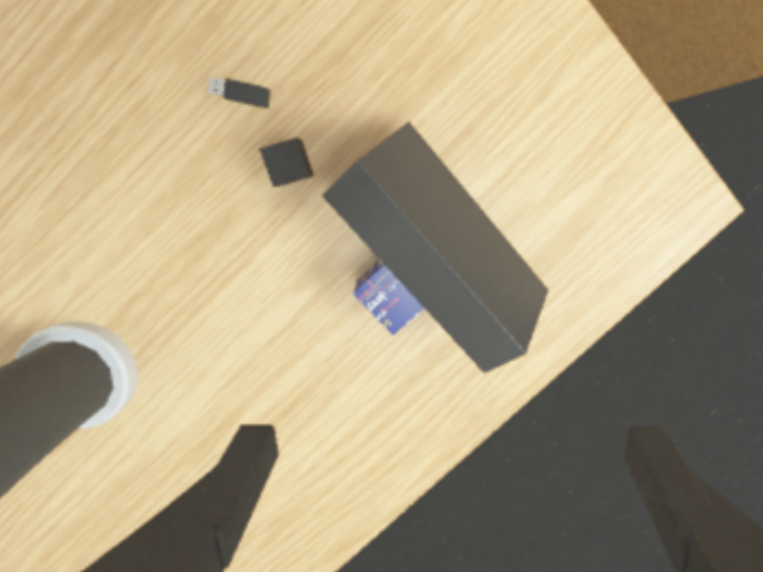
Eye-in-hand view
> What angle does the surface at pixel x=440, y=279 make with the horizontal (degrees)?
34
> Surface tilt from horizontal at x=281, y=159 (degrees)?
0
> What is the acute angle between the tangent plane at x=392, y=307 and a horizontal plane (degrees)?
0
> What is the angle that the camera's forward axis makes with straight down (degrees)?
11
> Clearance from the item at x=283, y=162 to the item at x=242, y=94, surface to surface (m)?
0.029
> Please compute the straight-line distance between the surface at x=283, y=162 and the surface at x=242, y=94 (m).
0.063
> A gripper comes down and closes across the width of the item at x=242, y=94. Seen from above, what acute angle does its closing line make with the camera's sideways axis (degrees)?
84
